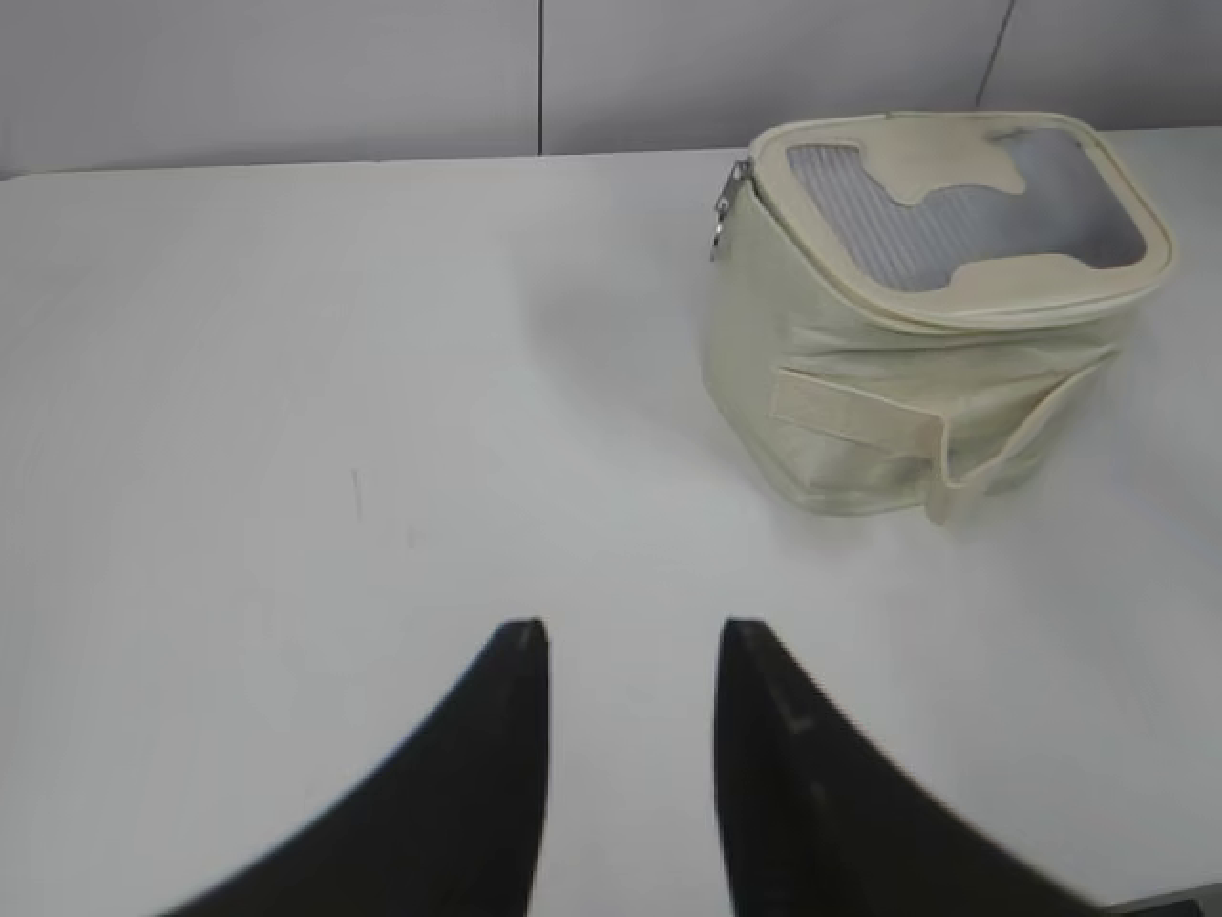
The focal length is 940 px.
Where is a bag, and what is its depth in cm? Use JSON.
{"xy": [919, 327], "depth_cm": 38.3}
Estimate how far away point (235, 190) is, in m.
0.656
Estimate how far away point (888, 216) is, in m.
0.422
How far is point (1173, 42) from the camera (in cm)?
82.4
